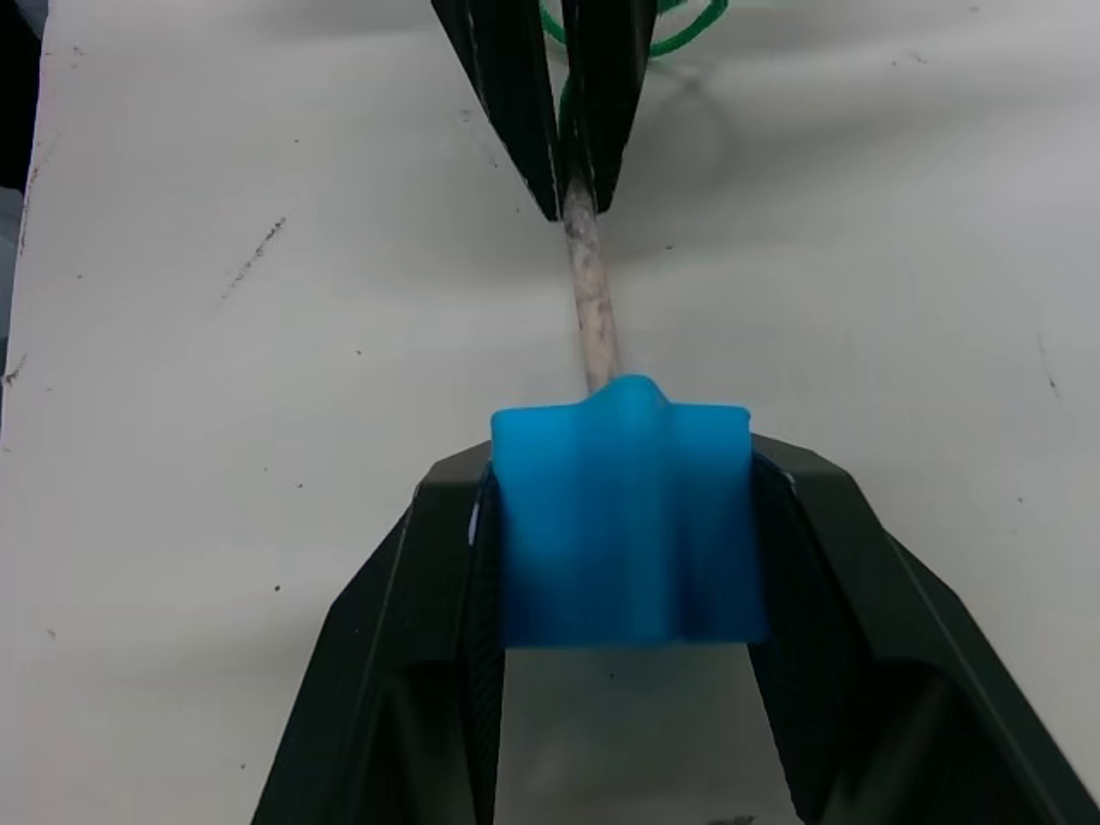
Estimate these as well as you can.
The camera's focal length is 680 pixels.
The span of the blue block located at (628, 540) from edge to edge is 3.0 cm.
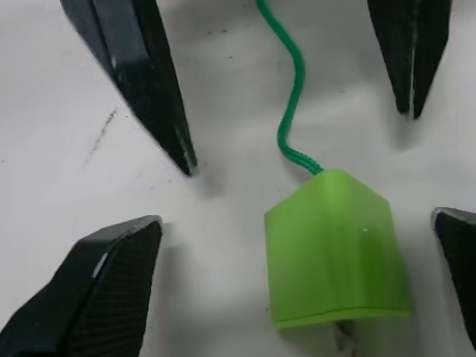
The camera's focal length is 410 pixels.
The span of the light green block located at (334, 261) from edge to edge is 3.1 cm.
